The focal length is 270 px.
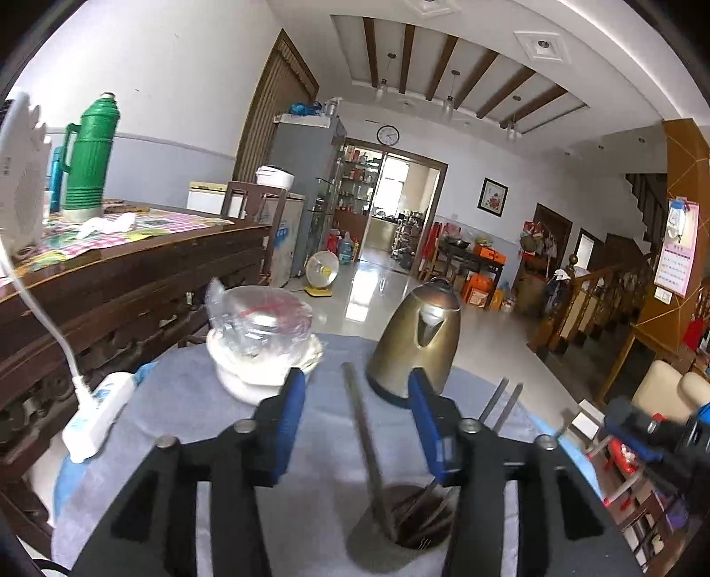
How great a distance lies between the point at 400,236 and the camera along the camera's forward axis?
4.78 meters

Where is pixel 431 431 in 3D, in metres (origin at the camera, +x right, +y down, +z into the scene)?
(0.026, 0.042, 0.081)

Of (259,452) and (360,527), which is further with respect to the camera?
(360,527)

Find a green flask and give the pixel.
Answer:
(91, 156)

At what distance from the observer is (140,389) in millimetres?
313

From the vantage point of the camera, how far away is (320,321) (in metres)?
2.16

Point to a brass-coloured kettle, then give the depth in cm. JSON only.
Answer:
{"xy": [415, 342], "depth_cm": 44.7}

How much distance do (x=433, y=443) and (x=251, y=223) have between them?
31.20 inches

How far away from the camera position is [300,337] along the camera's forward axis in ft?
1.22

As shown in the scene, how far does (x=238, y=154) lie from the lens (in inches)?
78.52

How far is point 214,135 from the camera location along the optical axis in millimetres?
1570

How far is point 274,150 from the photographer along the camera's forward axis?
8.072 ft

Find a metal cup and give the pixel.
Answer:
[368,542]

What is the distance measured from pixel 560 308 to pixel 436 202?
102.22 inches

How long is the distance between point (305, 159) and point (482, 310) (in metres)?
3.18

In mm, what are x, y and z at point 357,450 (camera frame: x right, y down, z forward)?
(4, 213, 361)

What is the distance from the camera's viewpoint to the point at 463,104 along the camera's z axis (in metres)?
2.80

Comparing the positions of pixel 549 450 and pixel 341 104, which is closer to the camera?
pixel 549 450

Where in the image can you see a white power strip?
(98, 413)

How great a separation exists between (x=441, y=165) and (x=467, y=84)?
1727 millimetres

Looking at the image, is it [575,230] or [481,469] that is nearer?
[481,469]
